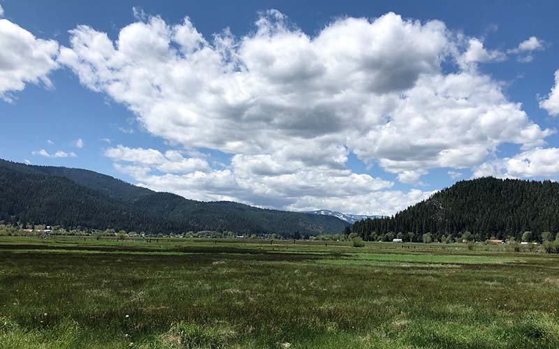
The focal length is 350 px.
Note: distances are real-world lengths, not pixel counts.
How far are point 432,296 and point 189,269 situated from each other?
26921mm

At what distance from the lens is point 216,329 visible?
41.8 ft

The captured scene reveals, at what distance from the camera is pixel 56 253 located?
6381cm

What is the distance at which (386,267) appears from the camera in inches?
1898

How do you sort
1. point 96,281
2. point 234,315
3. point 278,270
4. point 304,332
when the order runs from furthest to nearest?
point 278,270
point 96,281
point 234,315
point 304,332

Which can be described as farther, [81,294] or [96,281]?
[96,281]

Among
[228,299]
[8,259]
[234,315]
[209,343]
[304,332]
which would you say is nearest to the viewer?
[209,343]

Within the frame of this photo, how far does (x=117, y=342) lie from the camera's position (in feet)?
36.4

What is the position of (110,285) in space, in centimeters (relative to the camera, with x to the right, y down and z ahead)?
(-1276, 834, 2622)

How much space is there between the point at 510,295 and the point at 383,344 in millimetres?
19165

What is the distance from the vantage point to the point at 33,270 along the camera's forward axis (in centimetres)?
3562

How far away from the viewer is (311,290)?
83.8 ft

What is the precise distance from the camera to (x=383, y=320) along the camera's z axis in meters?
15.8

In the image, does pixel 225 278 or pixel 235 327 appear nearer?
pixel 235 327

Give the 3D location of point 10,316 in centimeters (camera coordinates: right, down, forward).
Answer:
(-1122, 592, 1449)

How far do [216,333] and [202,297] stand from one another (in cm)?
1022

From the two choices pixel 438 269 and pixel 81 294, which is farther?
pixel 438 269

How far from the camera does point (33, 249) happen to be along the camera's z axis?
76250 millimetres

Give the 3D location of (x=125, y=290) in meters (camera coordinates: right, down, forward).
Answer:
(-10.47, 7.90, 23.64)

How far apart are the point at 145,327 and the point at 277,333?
16.7 feet

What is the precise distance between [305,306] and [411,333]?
684 cm

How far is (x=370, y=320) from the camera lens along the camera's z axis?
1581 cm

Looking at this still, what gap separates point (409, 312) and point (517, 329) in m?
5.35
